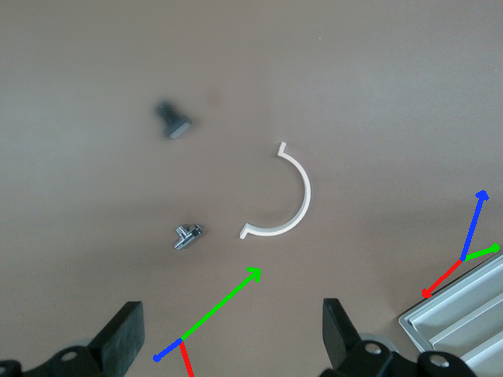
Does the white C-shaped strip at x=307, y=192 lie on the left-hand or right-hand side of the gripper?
right
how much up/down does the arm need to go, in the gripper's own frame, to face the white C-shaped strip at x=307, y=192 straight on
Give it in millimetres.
27 up
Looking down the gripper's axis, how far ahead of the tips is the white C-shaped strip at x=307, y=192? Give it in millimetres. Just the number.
396
